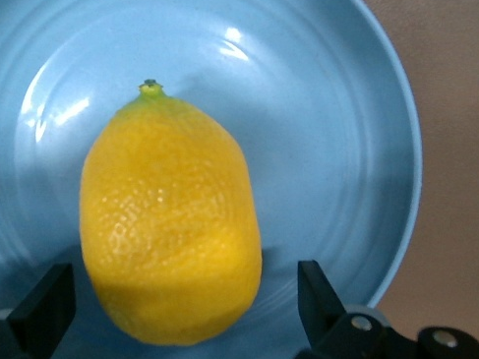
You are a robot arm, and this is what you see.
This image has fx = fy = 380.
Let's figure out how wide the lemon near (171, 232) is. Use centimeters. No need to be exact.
5
